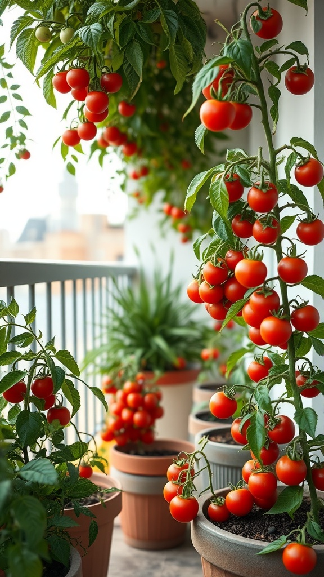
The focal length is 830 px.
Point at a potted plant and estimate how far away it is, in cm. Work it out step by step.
Pixel: (155, 344)
Edges: (140, 271), (186, 438)
Apparent span = √((186 - 140)² + (438 - 271)²) = 173 px
True span ≈ 51.9 cm
Distance from the camera = focal length · true span / apparent span = 830 · 51.9 / 173 = 249.0 cm
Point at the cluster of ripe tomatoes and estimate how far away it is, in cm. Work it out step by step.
Pixel: (95, 109)
Edges: (71, 69), (127, 155)
Apparent span = √((127 - 71)² + (155 - 69)²) = 103 px
True span ≈ 16.5 cm
Distance from the camera = focal length · true span / apparent span = 830 · 16.5 / 103 = 133.0 cm
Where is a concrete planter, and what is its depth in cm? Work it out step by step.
Pixel: (147, 496)
Edges: (147, 446), (152, 549)
Apparent span = √((152 - 147)² + (549 - 446)²) = 103 px
True span ≈ 22.6 cm
Distance from the camera = focal length · true span / apparent span = 830 · 22.6 / 103 = 182.1 cm
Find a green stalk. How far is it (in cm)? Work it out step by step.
Pixel: (279, 257)
Edges: (252, 4), (318, 520)
Apparent span = √((318 - 252)² + (520 - 4)²) = 520 px
True span ≈ 77.3 cm
Distance from the camera = focal length · true span / apparent span = 830 · 77.3 / 520 = 123.4 cm
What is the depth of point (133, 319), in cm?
251.8
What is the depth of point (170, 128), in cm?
234.7
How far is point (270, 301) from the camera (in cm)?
119.0
